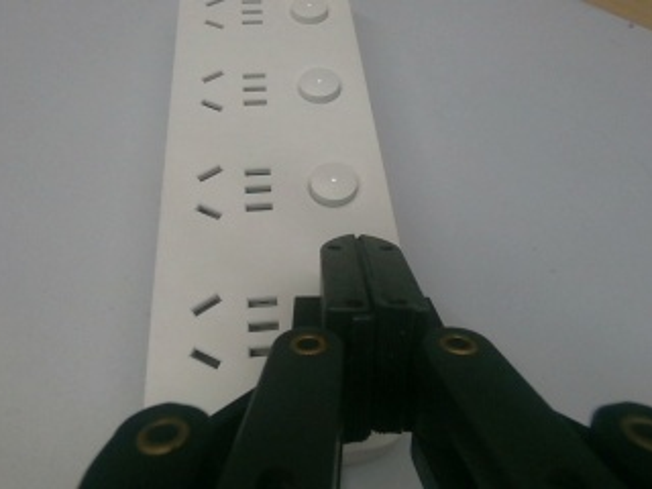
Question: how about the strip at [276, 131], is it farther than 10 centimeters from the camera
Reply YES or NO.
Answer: YES

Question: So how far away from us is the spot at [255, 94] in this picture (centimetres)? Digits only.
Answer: 14.7

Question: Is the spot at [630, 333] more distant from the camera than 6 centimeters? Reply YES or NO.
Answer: YES

